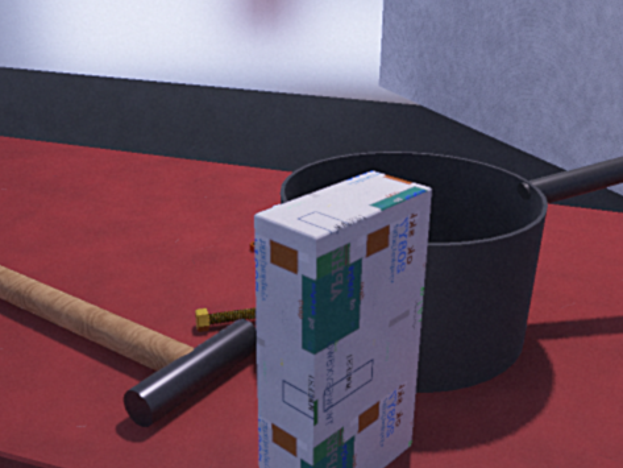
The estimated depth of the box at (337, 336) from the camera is 370 millimeters.
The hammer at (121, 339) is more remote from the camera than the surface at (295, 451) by 148 millimeters.
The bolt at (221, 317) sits 591 millimeters from the camera.
